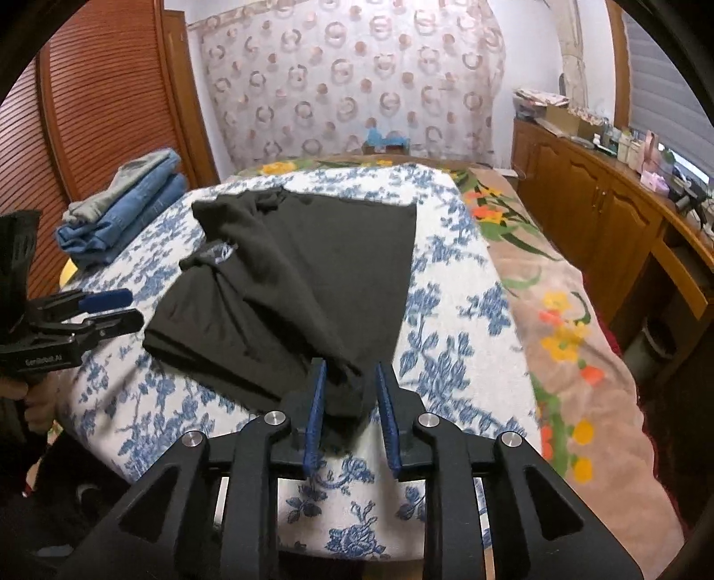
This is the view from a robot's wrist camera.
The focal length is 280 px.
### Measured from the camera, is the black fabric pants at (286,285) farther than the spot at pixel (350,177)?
No

